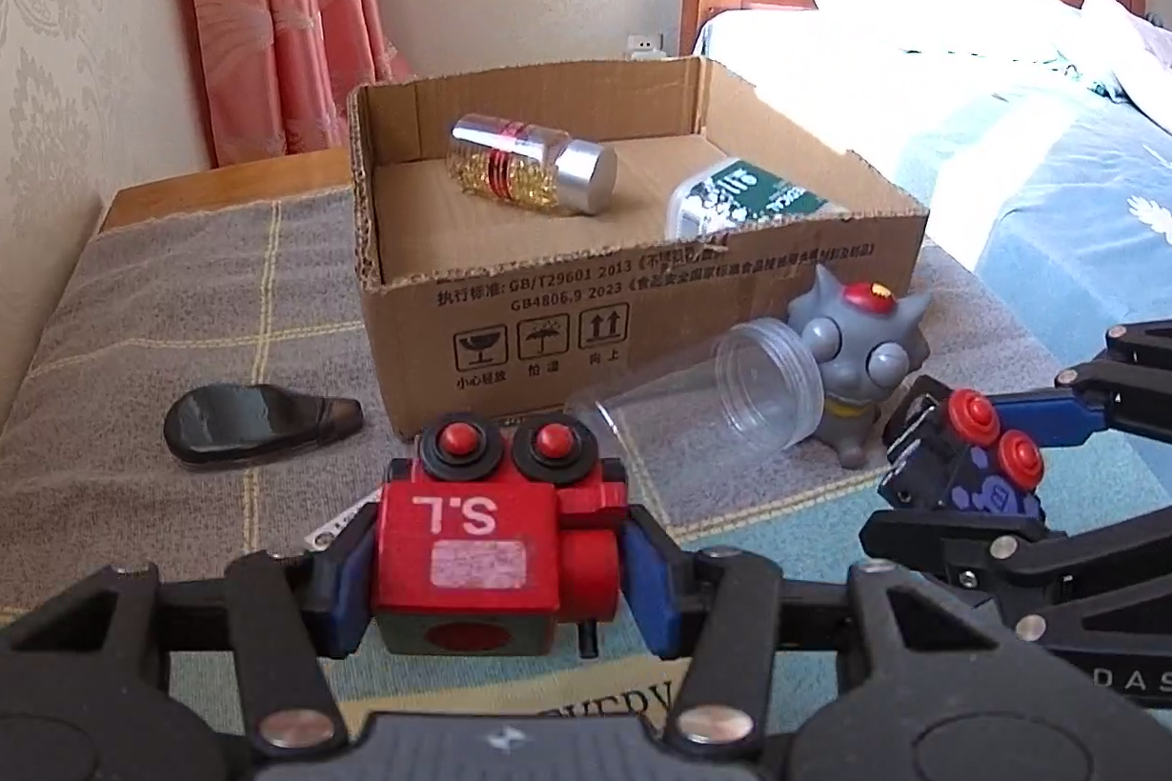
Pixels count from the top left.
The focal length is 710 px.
Q: How wide is the red toy engine at (x=495, y=530), for grasping purposes in inches? No need to be exact. Answer in JSON.
A: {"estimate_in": 2}
Q: Say which is nearer to the lens: the red toy engine at (x=495, y=530) or the cardboard box. Answer in JSON.
A: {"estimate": "red toy engine"}
Q: Could you tell me how far apart the cardboard box at (x=495, y=310) and the red toy engine at (x=495, y=530) really are in inches? No need to be exact. Answer in JSON.
A: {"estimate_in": 5}
